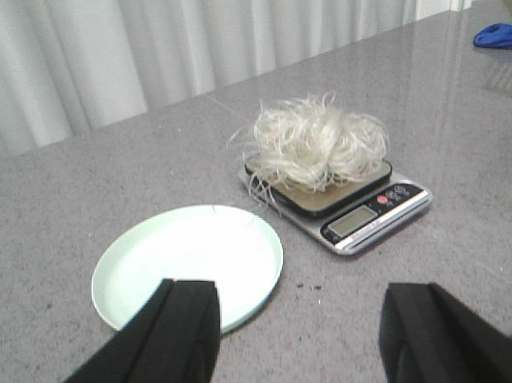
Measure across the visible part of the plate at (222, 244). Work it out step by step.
Physical size ≈ 18.1 cm
Edges: (97, 265), (280, 270)
Apparent size = √((280 − 97)² + (270 − 265)²) = 183 px
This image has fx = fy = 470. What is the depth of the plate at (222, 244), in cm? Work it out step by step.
Depth = focal length × physical size ÷ apparent size = 470 × 18.1 ÷ 183 = 46.5 cm
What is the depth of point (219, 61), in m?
0.853
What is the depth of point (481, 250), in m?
0.489
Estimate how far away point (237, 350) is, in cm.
40.5
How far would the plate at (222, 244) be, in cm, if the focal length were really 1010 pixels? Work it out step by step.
Depth = focal length × physical size ÷ apparent size = 1010 × 18.1 ÷ 183 = 99.9 cm
